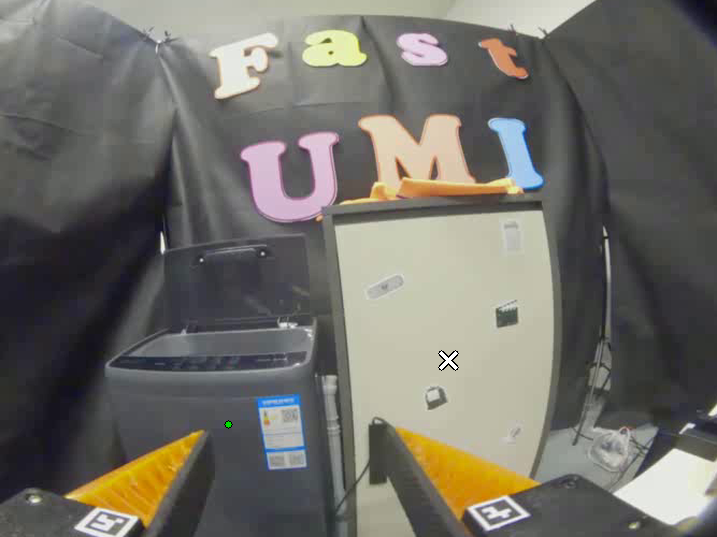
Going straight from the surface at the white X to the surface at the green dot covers 34.6 cm.
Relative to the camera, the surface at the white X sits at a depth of 49.9 cm.
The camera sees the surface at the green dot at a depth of 44.5 cm.
